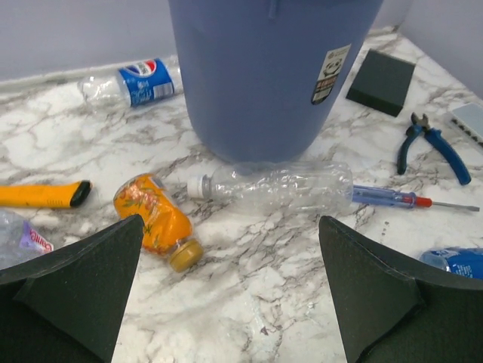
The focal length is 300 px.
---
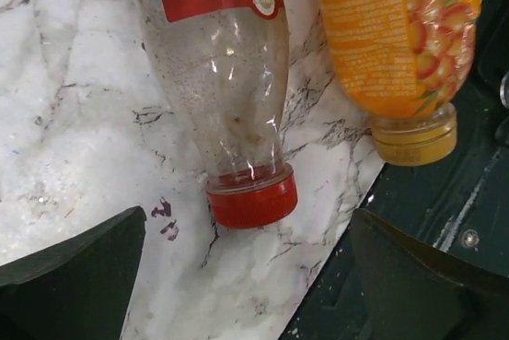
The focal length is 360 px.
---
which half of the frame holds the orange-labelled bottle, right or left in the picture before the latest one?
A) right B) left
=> B
